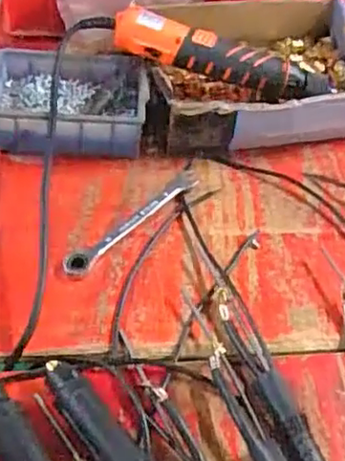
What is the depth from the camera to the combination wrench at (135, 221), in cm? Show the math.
Opposite edges: (64, 273), (194, 178)
Real size parallel to the image plane ≈ 14.0 cm
Size in pixels = √((194 − 64)² + (273 − 178)²) = 161 px
Focal length ≈ 620 px
Depth = focal length × real size / size in pixels = 620 × 14.0 / 161 = 53.9 cm
